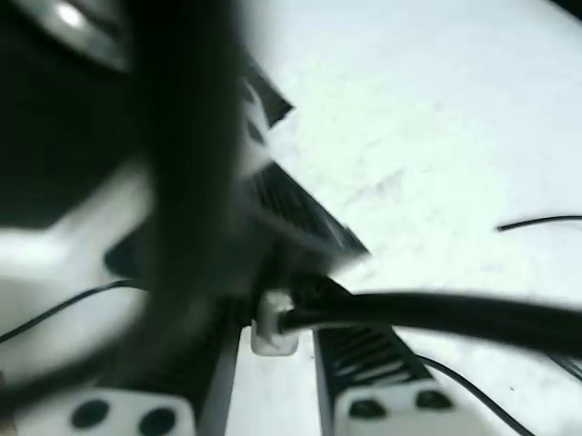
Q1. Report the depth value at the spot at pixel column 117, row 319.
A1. 22.0 centimeters.

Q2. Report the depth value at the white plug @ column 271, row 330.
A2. 12.0 centimeters.

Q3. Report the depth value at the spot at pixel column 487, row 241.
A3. 25.4 centimeters.

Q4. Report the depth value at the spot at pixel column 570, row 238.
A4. 25.7 centimeters.

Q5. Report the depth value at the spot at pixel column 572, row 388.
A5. 21.2 centimeters.

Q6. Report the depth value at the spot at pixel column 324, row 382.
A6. 8.5 centimeters.

